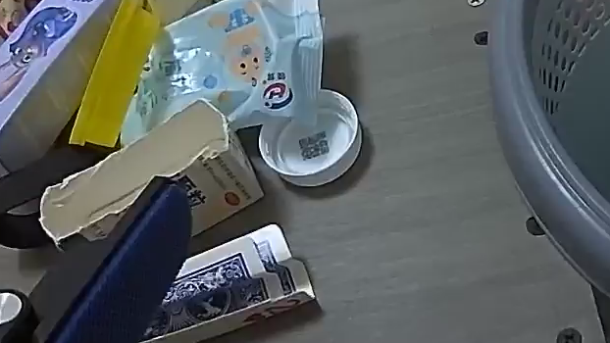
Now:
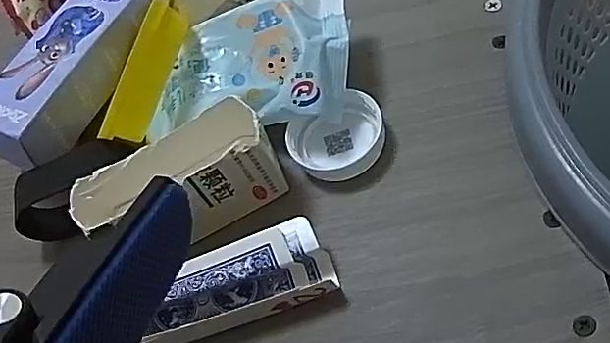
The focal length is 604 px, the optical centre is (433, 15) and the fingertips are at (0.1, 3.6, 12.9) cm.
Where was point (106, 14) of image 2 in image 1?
[79, 14]
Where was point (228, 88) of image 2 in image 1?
[200, 91]
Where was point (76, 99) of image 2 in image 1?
[49, 103]
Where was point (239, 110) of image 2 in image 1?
[208, 114]
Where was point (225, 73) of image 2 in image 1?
[196, 74]
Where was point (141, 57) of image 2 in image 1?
[110, 59]
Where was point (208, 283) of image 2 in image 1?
[180, 293]
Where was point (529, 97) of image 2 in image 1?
[511, 97]
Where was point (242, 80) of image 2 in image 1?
[214, 82]
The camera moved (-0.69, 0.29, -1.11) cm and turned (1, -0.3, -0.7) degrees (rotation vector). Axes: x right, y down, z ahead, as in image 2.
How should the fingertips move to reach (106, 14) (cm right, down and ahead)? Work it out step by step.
Same point in image 1: (79, 14)
Lens distortion: too large to triangulate
Depth by eye ≈ 27.0 cm
Right of the camera ≈ -16.3 cm
Down from the camera ≈ -0.1 cm
From the fingertips = (right, down, depth) − fingertips = (-16.3, -0.1, 27.0) − (0.1, 3.6, 12.9) = (-16.4, -3.7, 14.1) cm
Would closing now pinch that exact spot? no
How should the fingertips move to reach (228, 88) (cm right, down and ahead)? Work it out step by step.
Same point in image 1: (200, 91)
Lens distortion: too large to triangulate
Depth by eye ≈ 23.9 cm
Right of the camera ≈ -8.5 cm
Down from the camera ≈ 3.0 cm
From the fingertips = (right, down, depth) − fingertips = (-8.5, 3.0, 23.9) − (0.1, 3.6, 12.9) = (-8.6, -0.6, 11.0) cm
Would closing now pinch that exact spot? no
